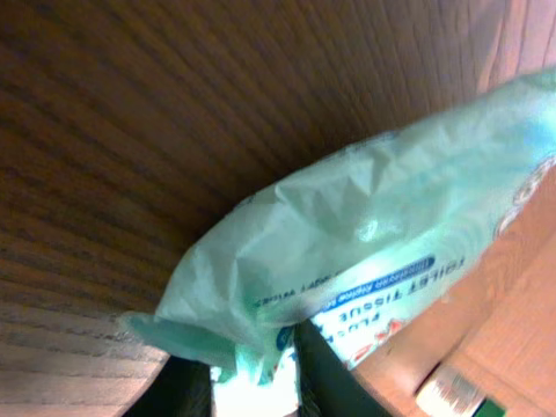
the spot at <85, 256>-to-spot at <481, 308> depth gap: 0.51 meters
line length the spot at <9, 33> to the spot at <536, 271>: 0.83 meters
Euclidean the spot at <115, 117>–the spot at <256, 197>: 0.04 meters
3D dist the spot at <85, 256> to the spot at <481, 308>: 0.63 meters
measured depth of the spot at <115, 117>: 0.06 meters
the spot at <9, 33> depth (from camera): 0.04 meters
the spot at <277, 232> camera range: 0.09 meters
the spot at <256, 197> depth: 0.09 meters
